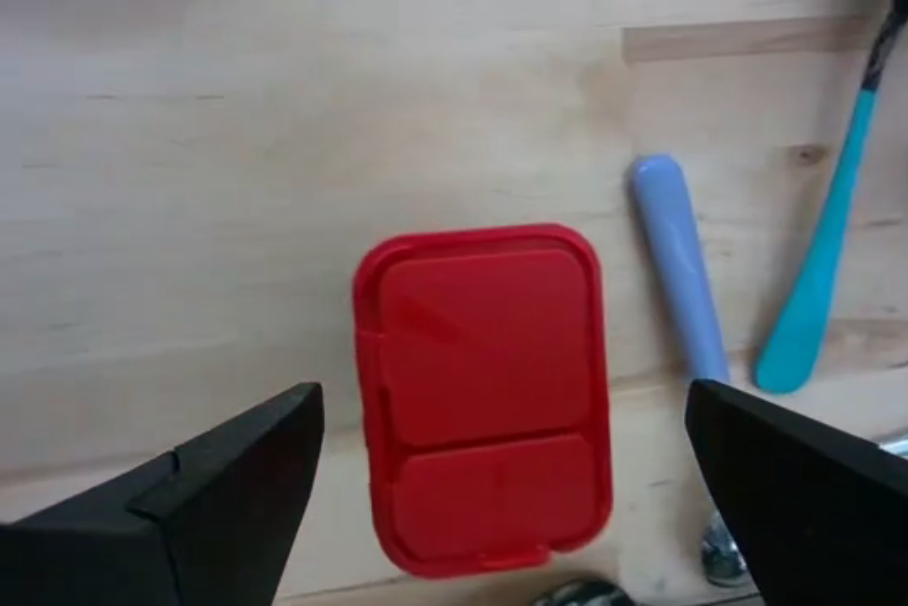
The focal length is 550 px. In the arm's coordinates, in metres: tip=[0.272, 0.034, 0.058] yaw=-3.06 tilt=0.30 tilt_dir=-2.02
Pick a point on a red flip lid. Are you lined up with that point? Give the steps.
Red flip lid: at (483, 396)
Going straight down, the gripper lands at: (507, 403)
Error right in the image: about -0.006 m
Error up in the image: about 0.003 m
Image right, in the arm's axes = (cos(yaw), sin(yaw)) = (cos(-3.06), sin(-3.06)) = (-0.997, -0.082)
Image up, in the arm's axes = (-sin(yaw), cos(yaw)) = (0.082, -0.997)
Move = error right * image right + error up * image up = -0.006 * (-0.997, -0.082) + 0.003 * (0.082, -0.997) = (0.006, -0.002) m
Goal = tip + move = (0.272, 0.034) + (0.006, -0.002) = (0.278, 0.032) m
Length of the move = sqrt(0.006^2 + (-0.002)^2) = 0.006 m
Lined up (within 0.02 m)? 0.006 < 0.02, so yes
